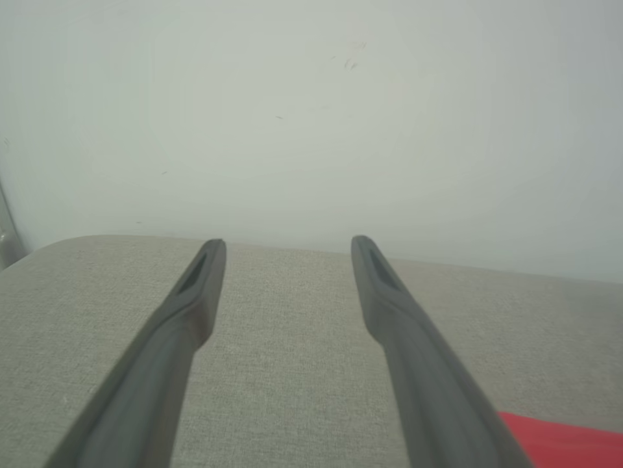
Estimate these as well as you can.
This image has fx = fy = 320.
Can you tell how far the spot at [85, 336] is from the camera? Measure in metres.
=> 0.278 m
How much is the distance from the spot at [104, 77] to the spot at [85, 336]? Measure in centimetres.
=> 46.0 cm
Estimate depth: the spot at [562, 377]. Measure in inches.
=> 11.2 in
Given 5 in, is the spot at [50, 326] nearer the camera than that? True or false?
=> false
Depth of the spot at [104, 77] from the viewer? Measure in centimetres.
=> 52.0 cm
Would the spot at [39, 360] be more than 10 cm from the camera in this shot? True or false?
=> true
